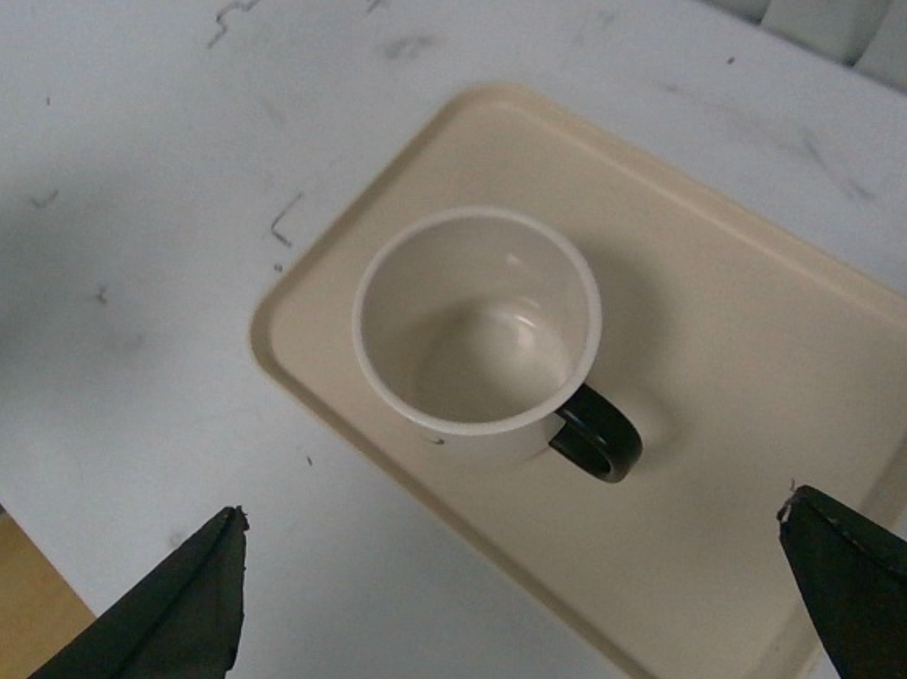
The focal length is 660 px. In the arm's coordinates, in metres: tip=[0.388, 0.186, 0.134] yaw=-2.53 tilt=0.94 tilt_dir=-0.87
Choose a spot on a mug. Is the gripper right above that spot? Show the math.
Mug: pixel (478, 304)
Where the gripper would land: (507, 600)
Error right in the picture ≈ -0.009 m
Error up in the picture ≈ 0.140 m
Picture right, in the arm's axes = (cos(yaw), sin(yaw)) = (cos(-2.53), sin(-2.53)) = (-0.819, -0.574)
Picture up, in the arm's axes = (-sin(yaw), cos(yaw)) = (0.574, -0.819)
Move = error right × picture right + error up × picture up = -0.009 × (-0.819, -0.574) + 0.140 × (0.574, -0.819) = (0.088, -0.109) m
Target = tip + move = (0.388, 0.186) + (0.088, -0.109) = (0.476, 0.077) m
Length of the move = √(0.088² + (-0.109)²) = 0.140 m
Lined up (within 0.02 m)? 0.140 ≥ 0.02, so no
